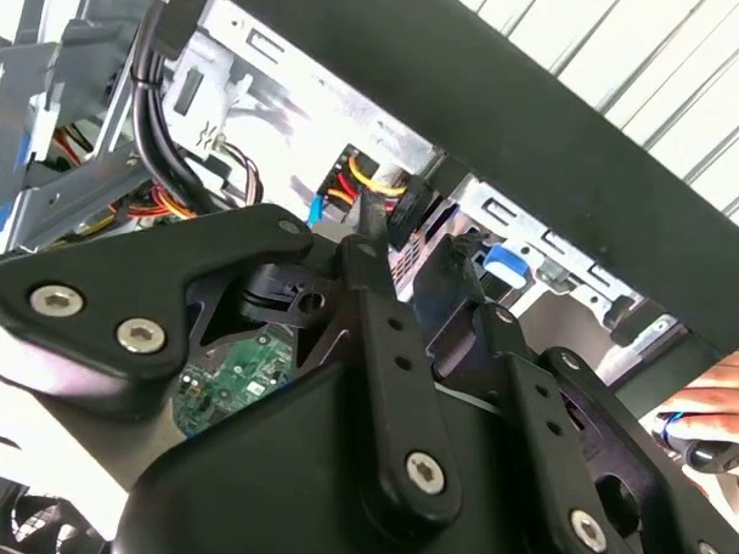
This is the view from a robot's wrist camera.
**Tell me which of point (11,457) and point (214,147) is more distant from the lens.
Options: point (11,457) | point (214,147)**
point (214,147)

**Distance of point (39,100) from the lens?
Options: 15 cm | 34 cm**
15 cm

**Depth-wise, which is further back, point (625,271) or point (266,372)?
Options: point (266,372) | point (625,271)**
point (266,372)

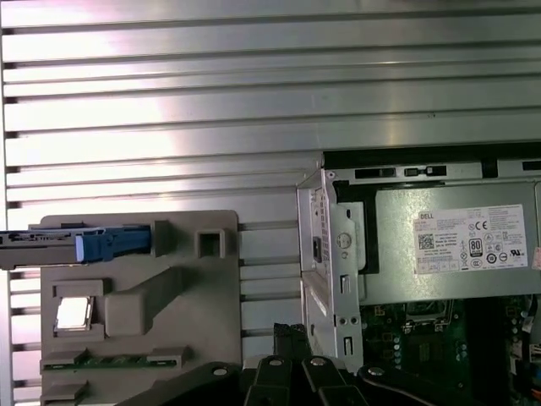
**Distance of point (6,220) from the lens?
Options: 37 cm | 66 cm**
37 cm

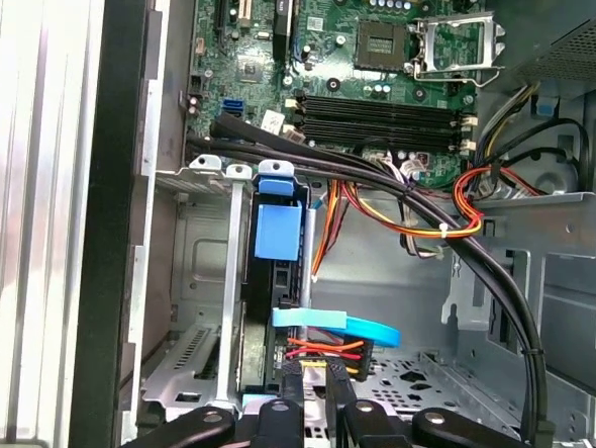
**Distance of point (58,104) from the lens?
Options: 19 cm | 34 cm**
34 cm

